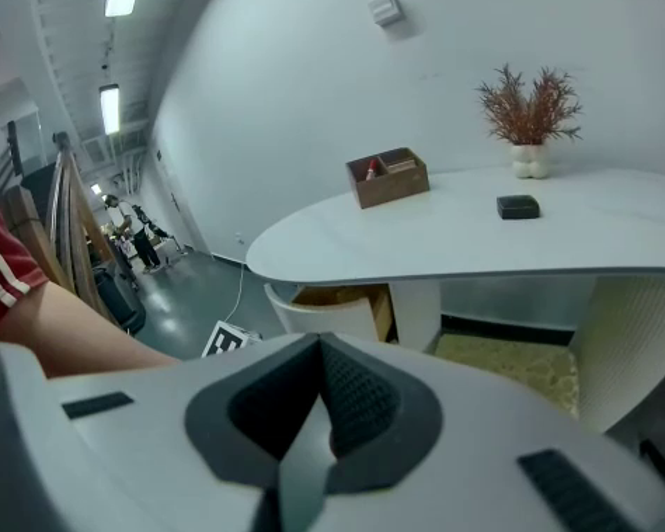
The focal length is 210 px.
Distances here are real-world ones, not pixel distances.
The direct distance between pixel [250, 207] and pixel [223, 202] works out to 49 cm.
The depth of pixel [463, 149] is 57 cm.
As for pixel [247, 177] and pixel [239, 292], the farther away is pixel [239, 292].
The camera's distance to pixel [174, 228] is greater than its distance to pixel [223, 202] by 208 cm.
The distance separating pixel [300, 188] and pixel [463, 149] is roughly 81 cm.
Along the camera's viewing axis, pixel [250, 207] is 152 cm out.
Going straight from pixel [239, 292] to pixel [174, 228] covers 332 cm.
